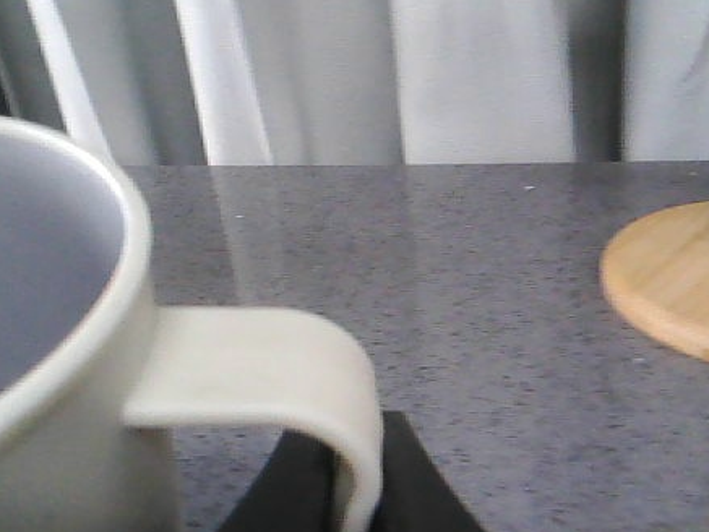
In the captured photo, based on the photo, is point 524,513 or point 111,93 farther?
point 111,93

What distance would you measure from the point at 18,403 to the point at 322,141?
473 millimetres

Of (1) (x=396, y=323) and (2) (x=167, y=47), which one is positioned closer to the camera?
(1) (x=396, y=323)

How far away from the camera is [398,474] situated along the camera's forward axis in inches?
3.71

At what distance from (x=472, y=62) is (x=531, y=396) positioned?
0.797ft

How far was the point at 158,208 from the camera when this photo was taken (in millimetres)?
479

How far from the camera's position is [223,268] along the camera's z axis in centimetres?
40.7

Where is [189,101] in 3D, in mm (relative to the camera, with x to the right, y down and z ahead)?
(-113, -112, 544)

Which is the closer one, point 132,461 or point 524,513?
point 132,461

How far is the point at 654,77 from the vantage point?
0.456m

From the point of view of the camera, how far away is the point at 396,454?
0.326 ft

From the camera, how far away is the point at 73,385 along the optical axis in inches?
2.77

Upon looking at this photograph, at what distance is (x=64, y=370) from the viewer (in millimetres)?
70

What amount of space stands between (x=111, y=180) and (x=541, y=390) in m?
0.232

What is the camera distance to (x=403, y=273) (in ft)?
1.263

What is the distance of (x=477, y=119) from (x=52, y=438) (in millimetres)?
443

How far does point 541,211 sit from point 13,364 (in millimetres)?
345

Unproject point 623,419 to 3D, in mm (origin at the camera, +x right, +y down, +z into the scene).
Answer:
(93, 53, 279)

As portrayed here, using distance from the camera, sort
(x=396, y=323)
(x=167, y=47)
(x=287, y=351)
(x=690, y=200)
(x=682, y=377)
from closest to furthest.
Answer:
(x=287, y=351) → (x=682, y=377) → (x=396, y=323) → (x=690, y=200) → (x=167, y=47)

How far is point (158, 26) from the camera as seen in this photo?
52.9cm

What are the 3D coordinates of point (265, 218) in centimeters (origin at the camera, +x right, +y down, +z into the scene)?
(-5.1, -2.7, 45.5)

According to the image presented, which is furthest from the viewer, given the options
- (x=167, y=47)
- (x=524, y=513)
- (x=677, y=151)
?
(x=167, y=47)

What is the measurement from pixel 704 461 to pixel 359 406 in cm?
20.9
